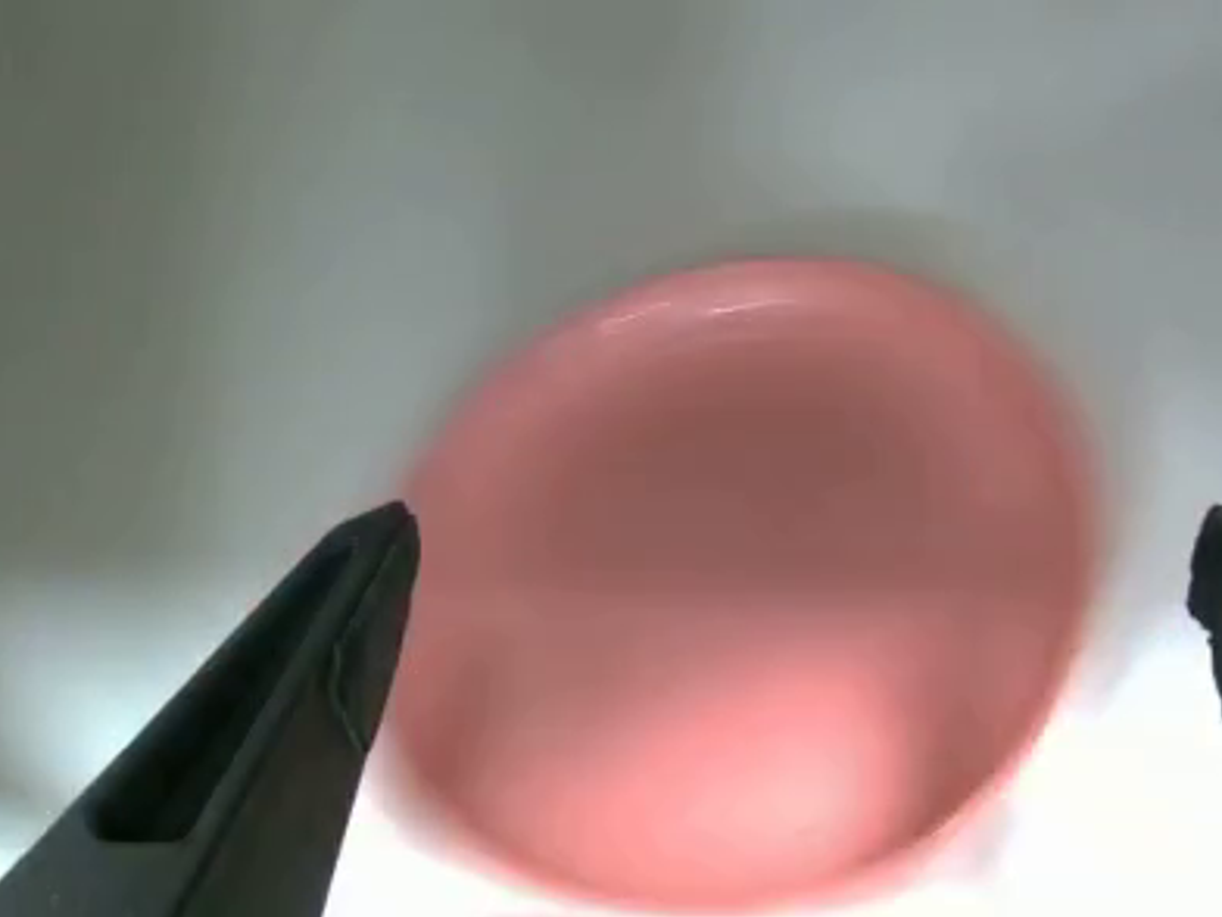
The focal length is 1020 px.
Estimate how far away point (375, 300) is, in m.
0.30
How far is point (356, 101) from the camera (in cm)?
33.6
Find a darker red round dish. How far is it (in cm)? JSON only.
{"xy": [746, 578], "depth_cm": 21.7}
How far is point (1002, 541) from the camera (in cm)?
20.2
